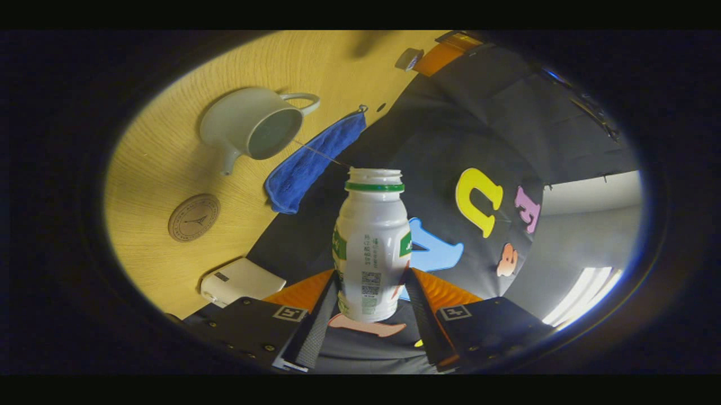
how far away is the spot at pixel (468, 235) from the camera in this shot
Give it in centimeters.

Approximately 63.7 centimeters.

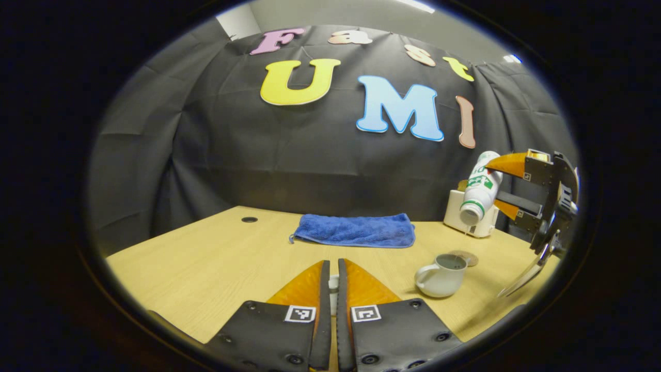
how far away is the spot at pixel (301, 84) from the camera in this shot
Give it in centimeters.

Approximately 54.2 centimeters.

